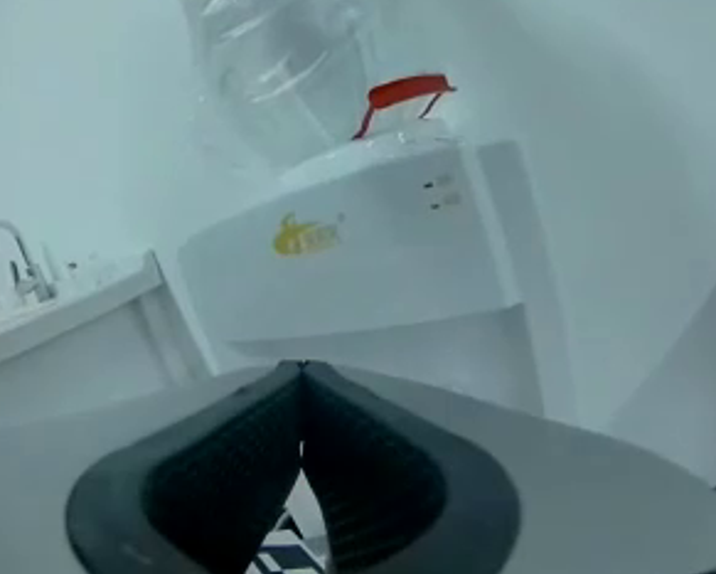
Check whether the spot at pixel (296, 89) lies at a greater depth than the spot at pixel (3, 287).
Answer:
No.
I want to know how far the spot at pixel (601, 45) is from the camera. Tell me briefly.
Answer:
Around 13.9 inches.
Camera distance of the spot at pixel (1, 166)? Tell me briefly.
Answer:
Somewhere near 33.1 inches.
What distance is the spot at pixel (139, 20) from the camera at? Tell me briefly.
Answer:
Estimated at 19.6 inches.
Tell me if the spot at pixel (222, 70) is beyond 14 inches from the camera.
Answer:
No.
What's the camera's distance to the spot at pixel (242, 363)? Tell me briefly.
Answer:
12.9 inches, roughly.
